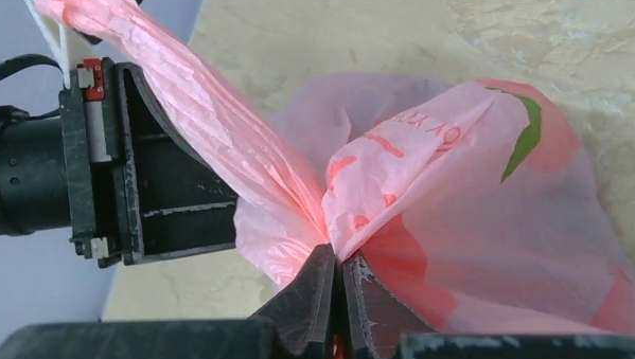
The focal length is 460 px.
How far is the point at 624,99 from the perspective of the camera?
233 mm

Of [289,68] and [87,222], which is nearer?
[87,222]

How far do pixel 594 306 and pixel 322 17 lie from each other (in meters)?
0.316

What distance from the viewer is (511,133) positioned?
18.2 centimetres

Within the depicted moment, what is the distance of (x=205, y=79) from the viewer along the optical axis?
17.7cm

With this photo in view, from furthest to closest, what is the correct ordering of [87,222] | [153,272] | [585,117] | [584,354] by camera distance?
[153,272] → [585,117] → [87,222] → [584,354]

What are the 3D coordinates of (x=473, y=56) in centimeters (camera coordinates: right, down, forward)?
(10.4, -8.2, 30.1)

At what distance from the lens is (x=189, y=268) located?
0.502 metres

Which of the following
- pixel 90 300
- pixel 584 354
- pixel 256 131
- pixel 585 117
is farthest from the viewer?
pixel 90 300

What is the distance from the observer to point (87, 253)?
213 mm

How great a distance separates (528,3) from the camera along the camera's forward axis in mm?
279

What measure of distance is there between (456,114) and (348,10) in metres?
0.246

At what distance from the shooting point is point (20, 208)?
0.223m

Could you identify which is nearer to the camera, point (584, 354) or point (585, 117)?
point (584, 354)

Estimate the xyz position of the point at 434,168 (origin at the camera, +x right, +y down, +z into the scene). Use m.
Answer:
(0.044, -0.004, 0.170)

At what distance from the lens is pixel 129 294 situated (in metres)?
0.591

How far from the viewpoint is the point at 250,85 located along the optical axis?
18.71 inches

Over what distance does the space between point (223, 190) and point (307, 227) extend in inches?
3.87

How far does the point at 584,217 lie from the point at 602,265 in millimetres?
25

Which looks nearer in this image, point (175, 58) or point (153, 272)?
point (175, 58)

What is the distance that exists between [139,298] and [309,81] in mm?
353

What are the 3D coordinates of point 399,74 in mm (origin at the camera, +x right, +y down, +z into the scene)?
(62, -79, 342)

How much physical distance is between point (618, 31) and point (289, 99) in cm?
26.6
